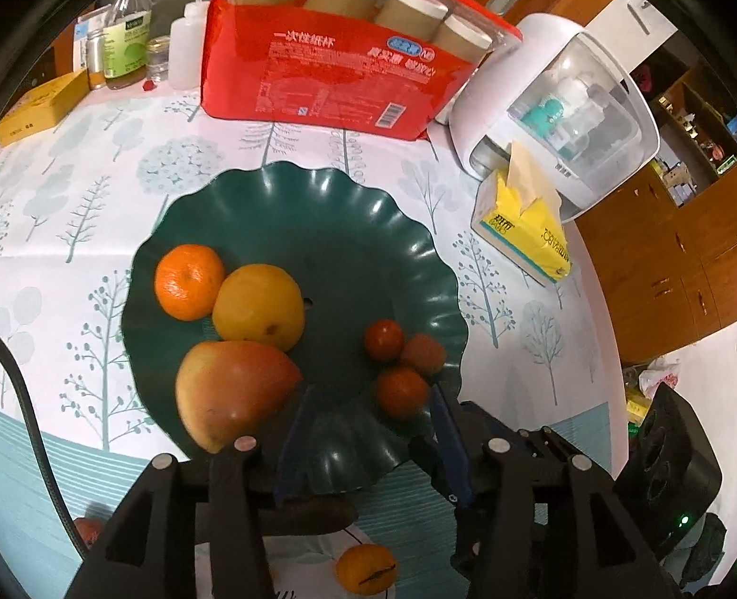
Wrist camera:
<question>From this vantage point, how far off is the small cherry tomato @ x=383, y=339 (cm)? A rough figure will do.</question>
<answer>18cm.</answer>
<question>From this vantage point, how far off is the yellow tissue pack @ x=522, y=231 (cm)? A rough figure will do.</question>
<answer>29cm.</answer>
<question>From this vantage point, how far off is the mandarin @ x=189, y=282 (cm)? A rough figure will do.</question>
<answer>14cm.</answer>
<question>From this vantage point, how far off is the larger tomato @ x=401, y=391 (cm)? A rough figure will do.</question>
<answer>16cm.</answer>
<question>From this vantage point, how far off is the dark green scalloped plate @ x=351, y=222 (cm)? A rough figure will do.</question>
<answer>24cm.</answer>
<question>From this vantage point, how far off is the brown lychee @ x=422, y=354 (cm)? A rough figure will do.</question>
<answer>18cm.</answer>
